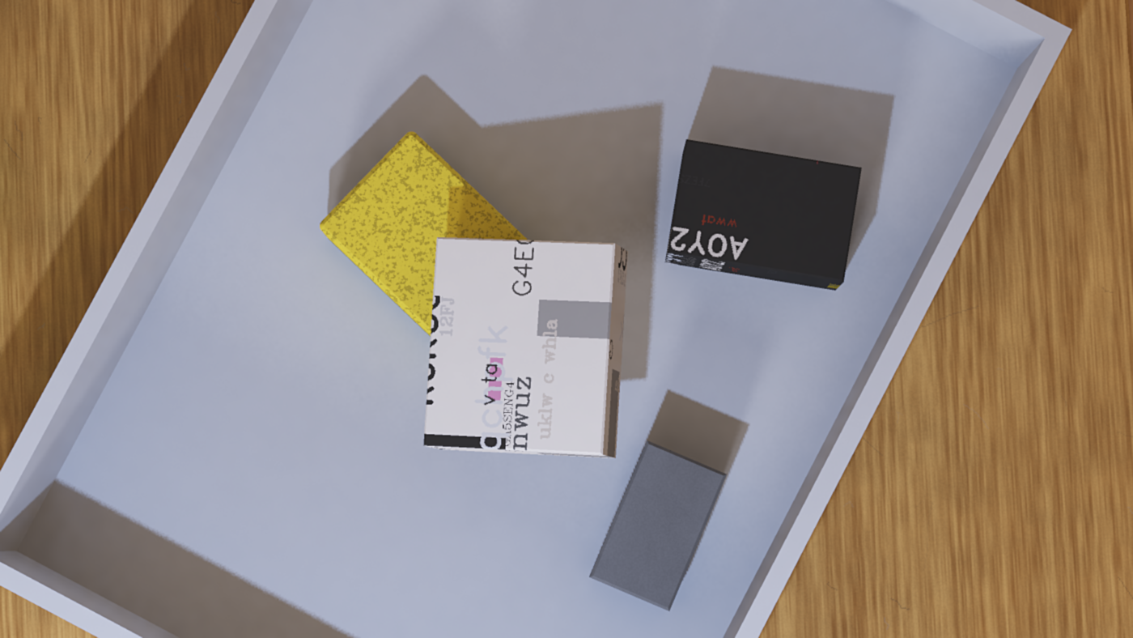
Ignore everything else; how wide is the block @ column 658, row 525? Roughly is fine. 4 centimetres
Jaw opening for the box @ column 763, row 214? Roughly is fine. 5 centimetres
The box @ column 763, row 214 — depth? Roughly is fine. 115 centimetres
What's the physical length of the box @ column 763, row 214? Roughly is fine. 7 centimetres
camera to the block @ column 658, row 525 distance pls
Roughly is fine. 115 centimetres
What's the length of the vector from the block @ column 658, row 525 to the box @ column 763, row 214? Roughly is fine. 14 centimetres
